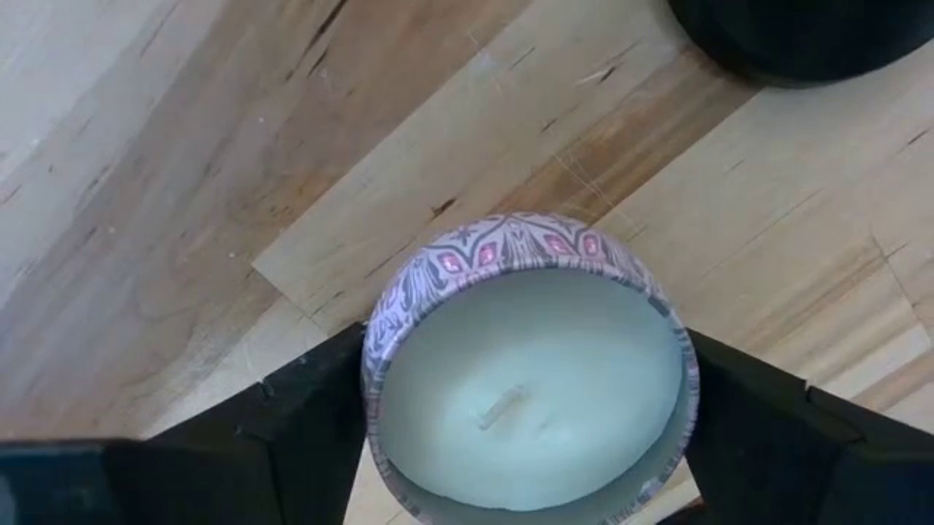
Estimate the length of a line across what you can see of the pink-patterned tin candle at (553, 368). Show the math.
Real size ≈ 5.7 cm
Edges: (362, 368), (696, 368)
Size in pixels = 696 - 362 = 334 px
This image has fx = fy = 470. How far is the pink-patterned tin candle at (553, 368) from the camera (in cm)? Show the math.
Distance from the camera = focal length · real size / size in pixels = 470 · 5.7 / 334 = 8.0 cm
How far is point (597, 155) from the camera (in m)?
0.102
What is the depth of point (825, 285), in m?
0.116
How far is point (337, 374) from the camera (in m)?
0.080
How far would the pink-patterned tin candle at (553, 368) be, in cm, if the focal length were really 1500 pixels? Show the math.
Distance from the camera = focal length · real size / size in pixels = 1500 · 5.7 / 334 = 25.6 cm
